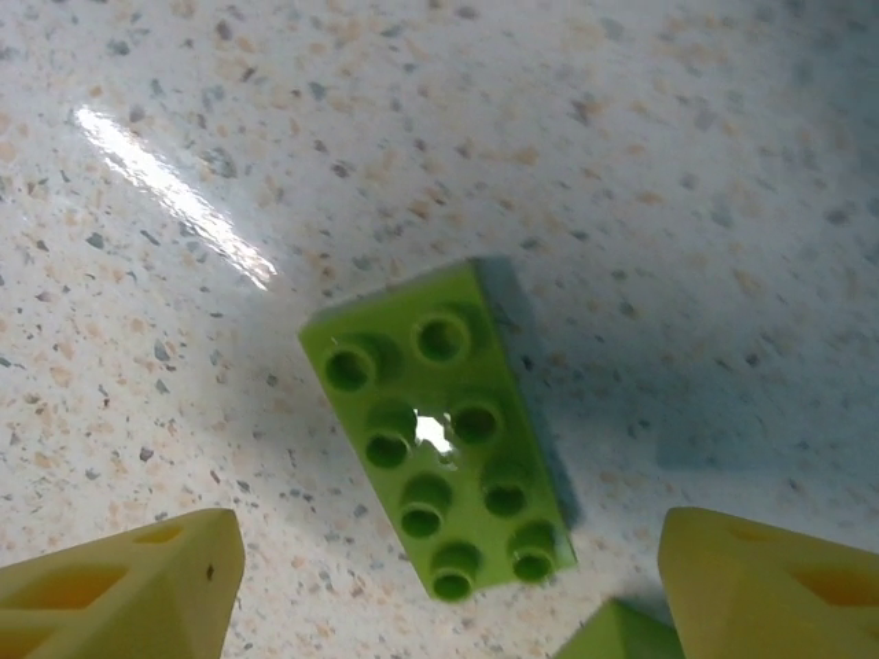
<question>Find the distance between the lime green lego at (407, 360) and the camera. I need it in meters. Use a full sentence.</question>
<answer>From the viewpoint of this photo, the lime green lego at (407, 360) is 0.09 m away.</answer>
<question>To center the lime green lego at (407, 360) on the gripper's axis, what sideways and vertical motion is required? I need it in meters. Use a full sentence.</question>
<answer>To center the lime green lego at (407, 360) on the tool axis, the gripper moves 0.01 m left and 0.03 m up.</answer>
